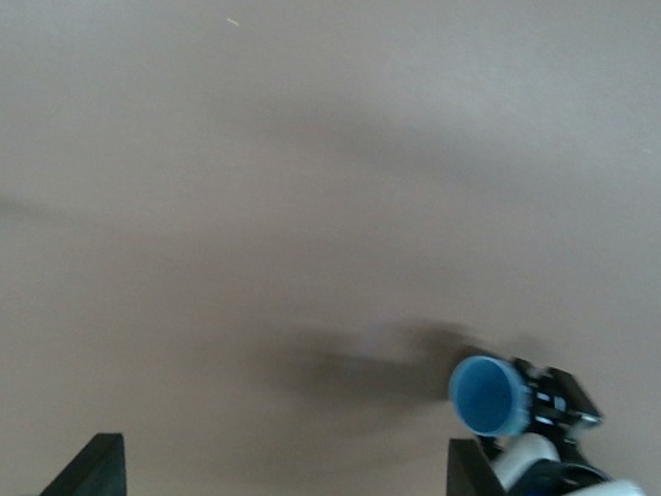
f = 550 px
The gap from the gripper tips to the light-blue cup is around 41 cm.
